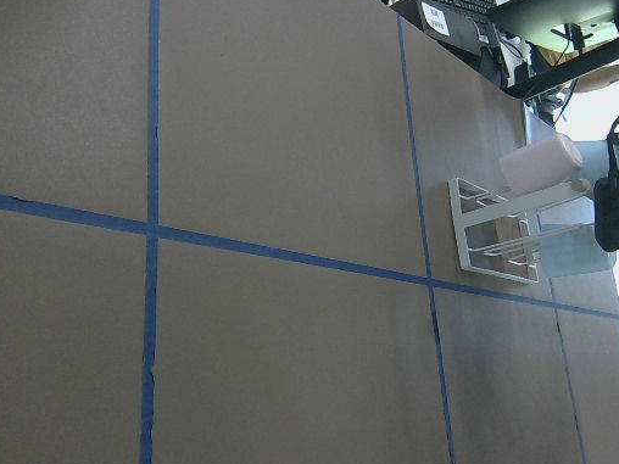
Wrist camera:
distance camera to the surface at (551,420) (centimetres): 86.7
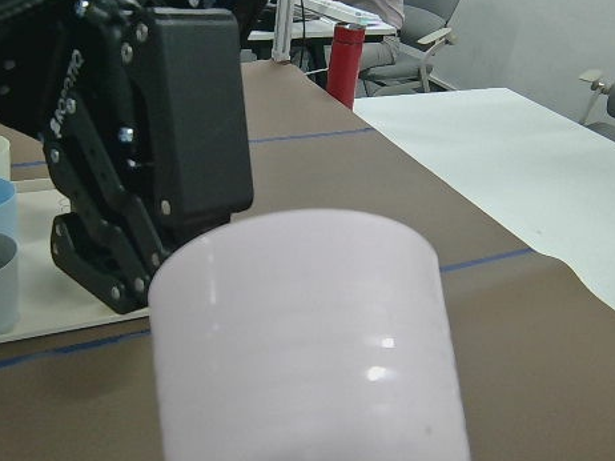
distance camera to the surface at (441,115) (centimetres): 151.6
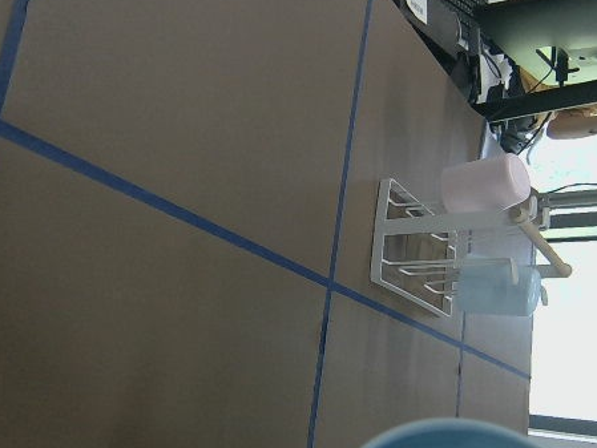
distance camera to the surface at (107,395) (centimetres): 42.6
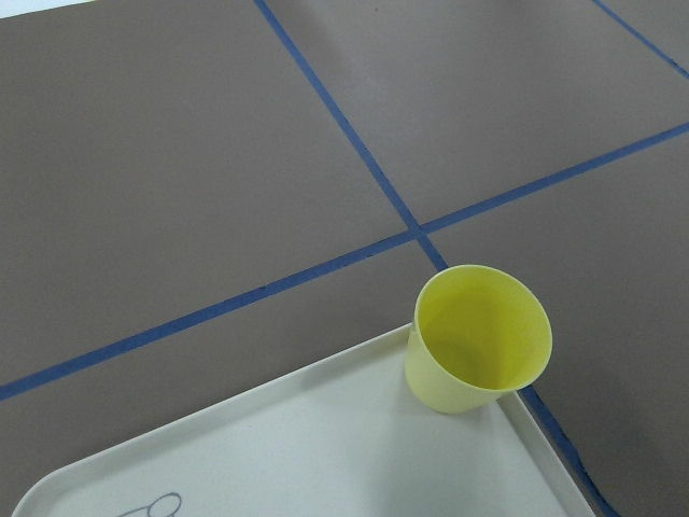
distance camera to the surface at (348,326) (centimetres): 36.1
